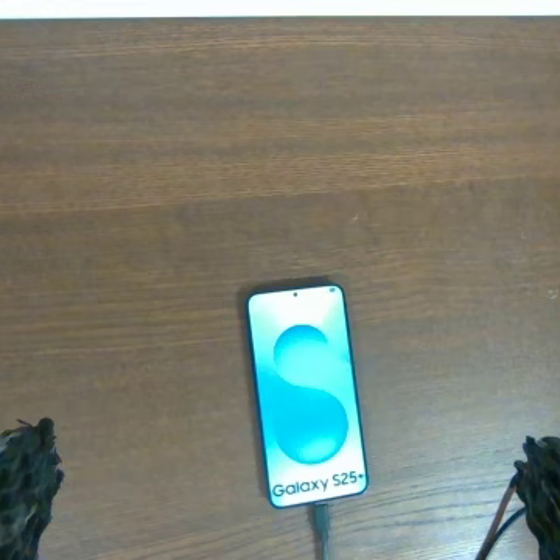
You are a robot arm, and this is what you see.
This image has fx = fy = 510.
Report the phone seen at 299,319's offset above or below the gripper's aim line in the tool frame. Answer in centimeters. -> 12 centimeters down.
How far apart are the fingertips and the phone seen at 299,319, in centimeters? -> Around 28 centimeters.
